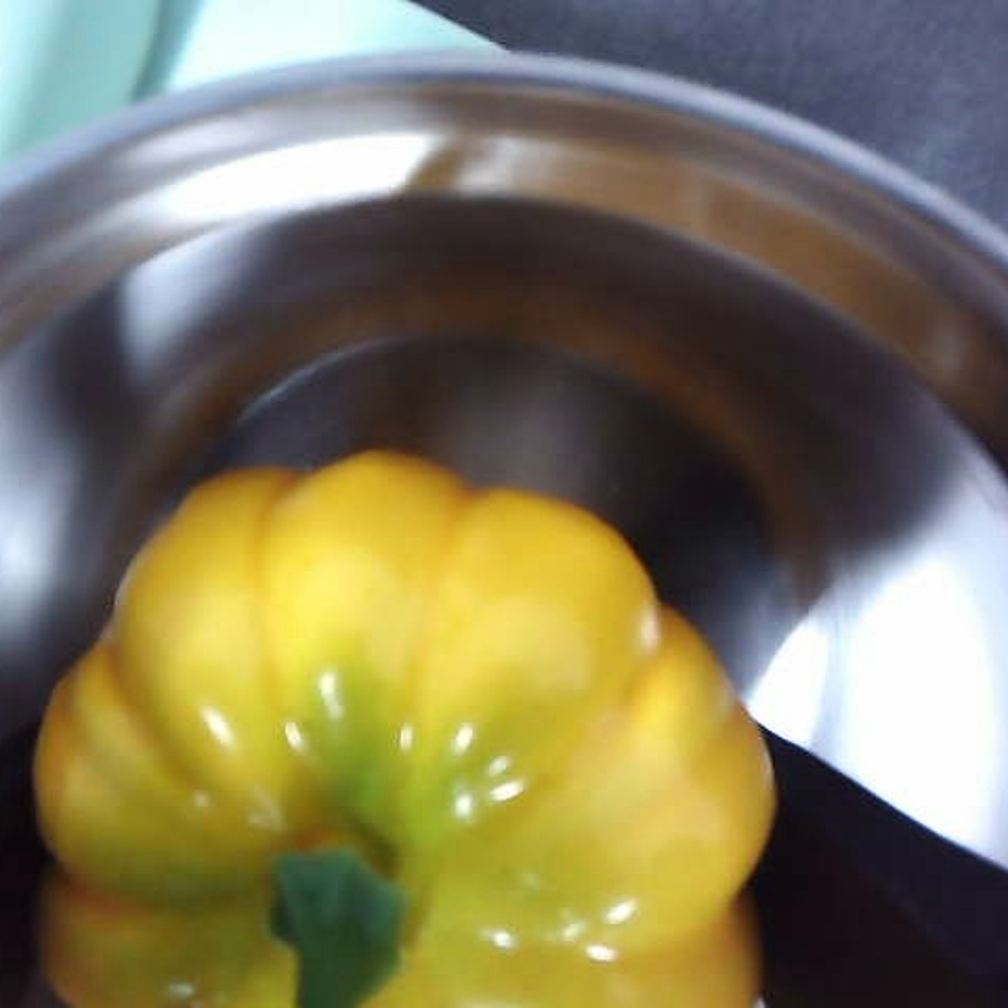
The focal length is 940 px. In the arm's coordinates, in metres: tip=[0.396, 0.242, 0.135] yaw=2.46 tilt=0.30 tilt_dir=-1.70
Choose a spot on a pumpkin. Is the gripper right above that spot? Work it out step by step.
Pumpkin: pixel (404, 715)
Going straight down, the gripper lands at: (396, 728)
Offset right in the image ≈ 0.007 m
Offset up in the image ≈ 0.017 m
Image right, in the arm's axes = (cos(yaw), sin(yaw)) = (cos(2.46), sin(2.46)) = (-0.777, 0.630)
Image up, in the arm's axes = (-sin(yaw), cos(yaw)) = (-0.630, -0.777)
Move = offset right × image right + offset up × image up = 0.007 × (-0.777, 0.630) + 0.017 × (-0.630, -0.777) = (-0.016, -0.009) m
New position = tip + move = (0.396, 0.242) + (-0.016, -0.009) = (0.380, 0.233) m
Length of the move = √((-0.016)² + (-0.009)²) = 0.018 m
Lined up (within 0.02 m)? 0.018 < 0.02, so yes
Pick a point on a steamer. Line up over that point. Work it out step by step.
Steamer: pixel (393, 255)
Going straight down, the gripper lands at: (396, 728)
Offset right in the image ≈ -0.002 m
Offset up in the image ≈ 0.061 m
Image right, in the arm's axes = (cos(yaw), sin(yaw)) = (cos(2.46), sin(2.46)) = (-0.777, 0.630)
Image up, in the arm's axes = (-sin(yaw), cos(yaw)) = (-0.630, -0.777)
Move = offset right × image right + offset up × image up = -0.002 × (-0.777, 0.630) + 0.061 × (-0.630, -0.777) = (-0.037, -0.049) m
New position = tip + move = (0.396, 0.242) + (-0.037, -0.049) = (0.359, 0.193) m
Length of the move = √((-0.037)² + (-0.049)²) = 0.061 m
Lined up before the move (within 0.02 m)? 0.061 ≥ 0.02, so no
